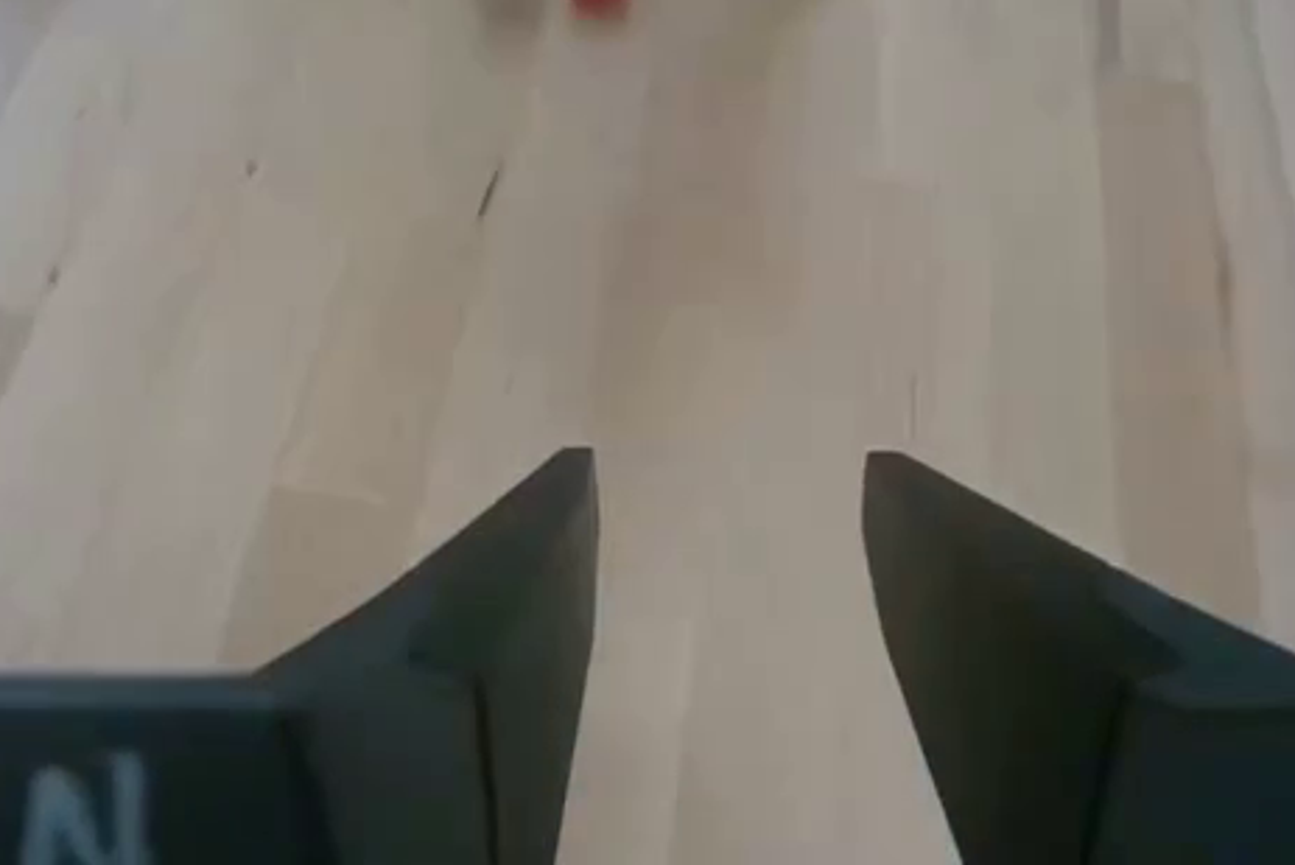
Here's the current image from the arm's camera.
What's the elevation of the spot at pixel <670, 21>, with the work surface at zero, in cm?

0.0 cm.

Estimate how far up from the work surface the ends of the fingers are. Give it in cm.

18.1 cm.

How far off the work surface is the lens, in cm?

28.7 cm.

